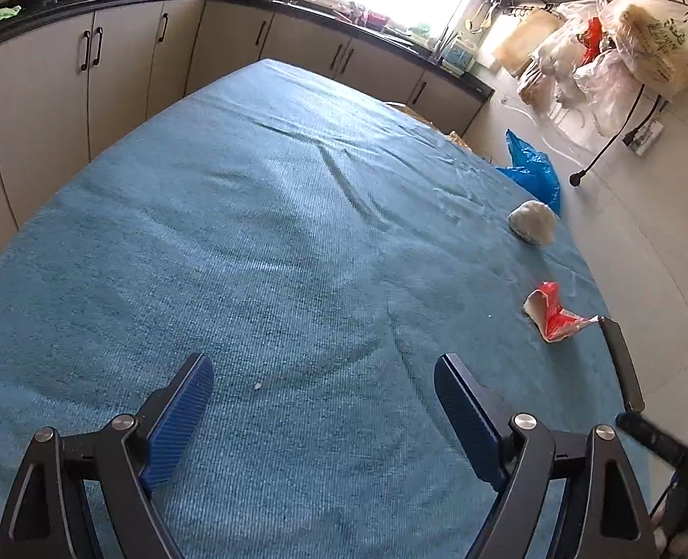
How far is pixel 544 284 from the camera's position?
10.87 inches

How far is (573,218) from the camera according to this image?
68.7 cm

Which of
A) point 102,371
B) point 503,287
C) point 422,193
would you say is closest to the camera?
point 102,371

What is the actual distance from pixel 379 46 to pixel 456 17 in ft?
2.53

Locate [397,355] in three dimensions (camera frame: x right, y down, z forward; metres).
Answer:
(0.030, 0.042, 0.167)

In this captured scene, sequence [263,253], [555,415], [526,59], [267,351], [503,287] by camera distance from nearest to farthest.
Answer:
[267,351] < [263,253] < [555,415] < [503,287] < [526,59]

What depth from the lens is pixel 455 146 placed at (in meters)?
0.50

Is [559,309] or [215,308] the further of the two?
[559,309]

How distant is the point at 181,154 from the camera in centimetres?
19.1

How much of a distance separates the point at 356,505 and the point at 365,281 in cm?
12.7

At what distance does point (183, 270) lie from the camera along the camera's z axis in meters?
0.14

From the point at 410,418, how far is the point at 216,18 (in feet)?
5.42

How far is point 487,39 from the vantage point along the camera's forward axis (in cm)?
126.1

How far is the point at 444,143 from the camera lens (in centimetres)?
47.4

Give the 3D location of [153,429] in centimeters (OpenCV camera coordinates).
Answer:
(-5.0, 4.0, 6.4)

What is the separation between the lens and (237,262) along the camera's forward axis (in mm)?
158

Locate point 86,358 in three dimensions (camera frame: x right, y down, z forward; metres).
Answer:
(-0.105, 0.034, 0.093)

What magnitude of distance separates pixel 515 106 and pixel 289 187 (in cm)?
131.0

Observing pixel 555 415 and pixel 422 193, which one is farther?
pixel 422 193

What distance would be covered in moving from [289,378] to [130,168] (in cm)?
16.7

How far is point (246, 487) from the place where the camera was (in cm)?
9.6

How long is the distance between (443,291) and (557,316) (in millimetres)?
150

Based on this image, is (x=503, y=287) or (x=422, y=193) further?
(x=422, y=193)
